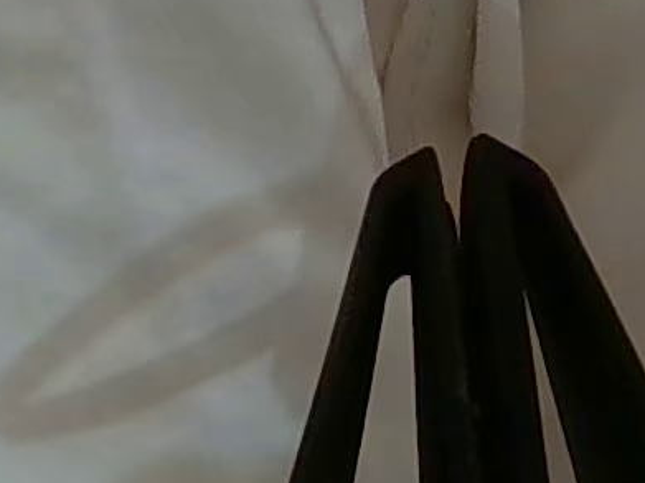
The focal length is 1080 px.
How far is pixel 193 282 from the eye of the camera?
0.177m

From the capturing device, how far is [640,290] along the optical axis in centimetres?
16.4

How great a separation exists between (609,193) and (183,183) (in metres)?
0.067

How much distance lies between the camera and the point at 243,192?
0.568 ft

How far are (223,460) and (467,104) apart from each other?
0.069 m

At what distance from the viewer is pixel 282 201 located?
17.2 centimetres

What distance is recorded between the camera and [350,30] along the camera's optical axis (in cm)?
17.0

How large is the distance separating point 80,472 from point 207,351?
0.111ft

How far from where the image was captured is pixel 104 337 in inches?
7.19

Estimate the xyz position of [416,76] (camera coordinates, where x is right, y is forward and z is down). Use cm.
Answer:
(1.5, 16.8, -2.6)

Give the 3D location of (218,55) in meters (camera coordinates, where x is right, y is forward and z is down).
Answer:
(-0.017, 0.175, -0.030)

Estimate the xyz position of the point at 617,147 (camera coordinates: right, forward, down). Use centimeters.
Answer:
(4.6, 16.6, -1.5)

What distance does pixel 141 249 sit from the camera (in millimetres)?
177

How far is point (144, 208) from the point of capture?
17.6cm

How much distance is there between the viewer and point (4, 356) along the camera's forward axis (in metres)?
0.191
